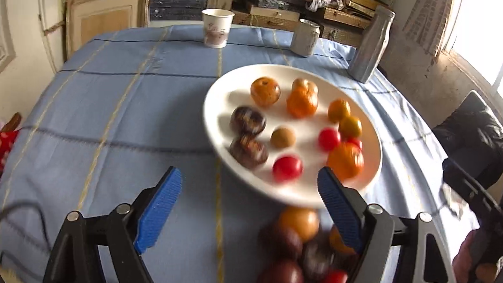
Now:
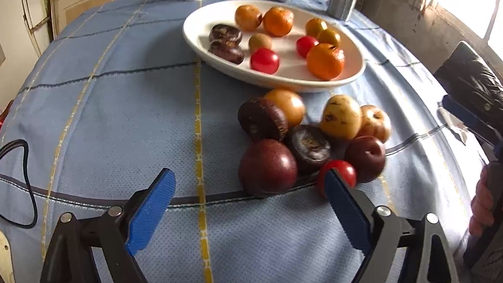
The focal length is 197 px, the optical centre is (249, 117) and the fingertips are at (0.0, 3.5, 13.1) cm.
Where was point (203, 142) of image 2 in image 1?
[224, 250]
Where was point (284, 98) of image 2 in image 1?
[302, 220]
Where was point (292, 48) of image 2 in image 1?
[314, 135]
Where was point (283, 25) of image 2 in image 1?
[308, 110]
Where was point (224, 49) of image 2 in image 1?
[249, 155]
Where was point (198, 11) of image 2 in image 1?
[219, 81]
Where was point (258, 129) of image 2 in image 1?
[274, 248]
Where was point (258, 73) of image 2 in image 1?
[281, 191]
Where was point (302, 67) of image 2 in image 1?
[322, 164]
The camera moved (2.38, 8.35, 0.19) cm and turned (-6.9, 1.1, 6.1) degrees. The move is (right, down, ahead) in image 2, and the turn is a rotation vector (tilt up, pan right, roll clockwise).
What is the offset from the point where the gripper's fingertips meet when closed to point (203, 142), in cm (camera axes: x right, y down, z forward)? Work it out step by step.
Same point in image 1: (224, 250)
Lens distortion: too large to triangulate
Estimated depth ≈ 16.1 cm
Right of the camera = (x - centre x) · depth / focal length = (203 - 249) · 16.1 / 197 = -3.8 cm
Down from the camera = (y - centre y) · depth / focal length = (142 - 117) · 16.1 / 197 = 2.0 cm
From the fingertips = (right, down, depth) - fingertips = (-3.8, 2.0, 16.1) - (0.0, 3.5, 13.1) = (-3.8, -1.5, 3.0) cm
Is that point where the fingertips would close? no
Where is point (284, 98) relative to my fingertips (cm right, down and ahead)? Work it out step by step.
Same point in image 1: (302, 220)
Lens distortion: too large to triangulate
Estimated depth ≈ 16.2 cm
Right of the camera = (x - centre x) · depth / focal length = (284 - 249) · 16.2 / 197 = 2.9 cm
Down from the camera = (y - centre y) · depth / focal length = (98 - 117) · 16.2 / 197 = -1.6 cm
From the fingertips = (right, down, depth) - fingertips = (2.9, -1.6, 16.2) - (0.0, 3.5, 13.1) = (2.9, -5.1, 3.1) cm
Is that point where the fingertips would close? no
